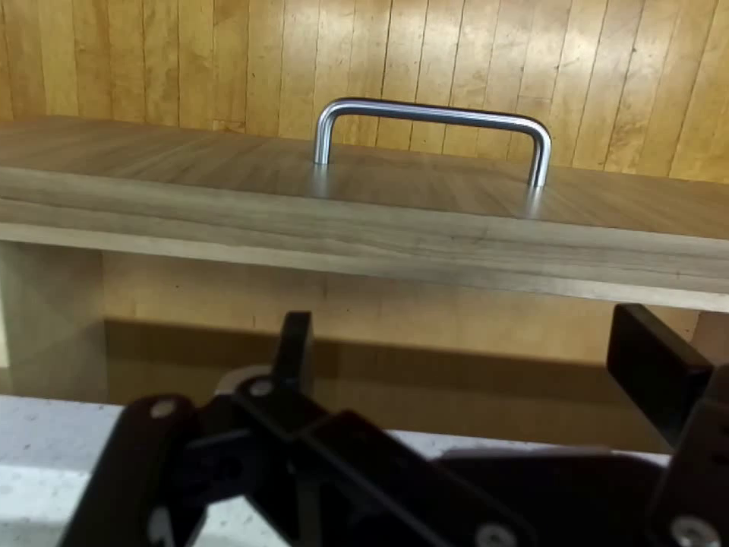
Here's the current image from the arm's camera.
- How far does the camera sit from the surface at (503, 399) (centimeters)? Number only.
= 32.7
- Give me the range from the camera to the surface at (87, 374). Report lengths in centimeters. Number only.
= 29.9
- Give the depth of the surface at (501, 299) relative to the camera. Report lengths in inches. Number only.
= 12.2
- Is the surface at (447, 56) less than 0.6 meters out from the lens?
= Nope.
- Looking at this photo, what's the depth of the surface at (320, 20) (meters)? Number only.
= 0.917
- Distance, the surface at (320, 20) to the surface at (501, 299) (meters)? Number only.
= 0.759
